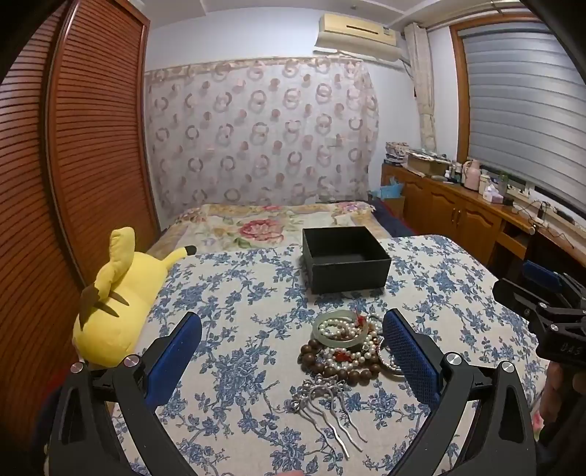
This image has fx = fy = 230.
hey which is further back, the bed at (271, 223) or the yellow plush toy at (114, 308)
the bed

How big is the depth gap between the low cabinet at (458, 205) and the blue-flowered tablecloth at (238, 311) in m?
0.96 m

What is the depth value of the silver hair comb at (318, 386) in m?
0.20 m

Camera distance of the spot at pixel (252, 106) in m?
1.77 m

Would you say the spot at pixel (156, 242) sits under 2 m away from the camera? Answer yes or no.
yes

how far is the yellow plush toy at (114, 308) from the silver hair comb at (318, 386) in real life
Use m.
0.51 m

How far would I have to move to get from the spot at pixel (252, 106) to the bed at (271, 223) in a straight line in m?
1.29 m

